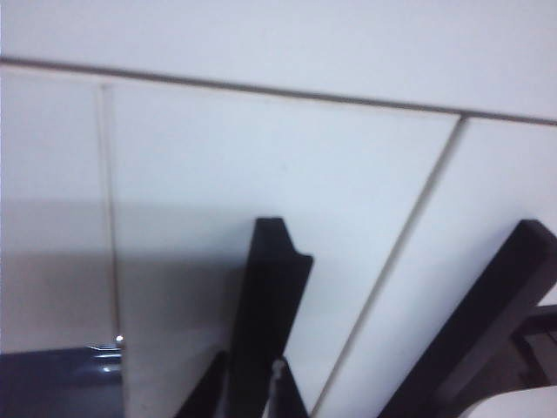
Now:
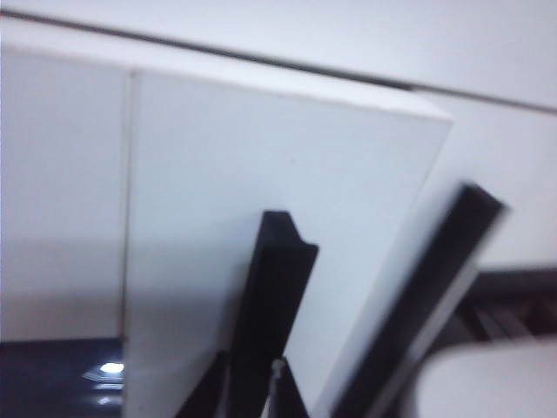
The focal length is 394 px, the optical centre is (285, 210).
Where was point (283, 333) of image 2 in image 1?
on the gripper
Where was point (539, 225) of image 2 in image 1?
out of view
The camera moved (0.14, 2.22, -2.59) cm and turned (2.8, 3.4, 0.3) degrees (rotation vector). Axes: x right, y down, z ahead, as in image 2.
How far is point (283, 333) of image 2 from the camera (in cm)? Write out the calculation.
Match in image 1: it moves with the camera, so can't triangulate
Estimated depth: about 9.4 cm
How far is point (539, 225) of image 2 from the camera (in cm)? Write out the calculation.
Match in image 1: out of view, so can't triangulate
Estimated depth: about 18.8 cm
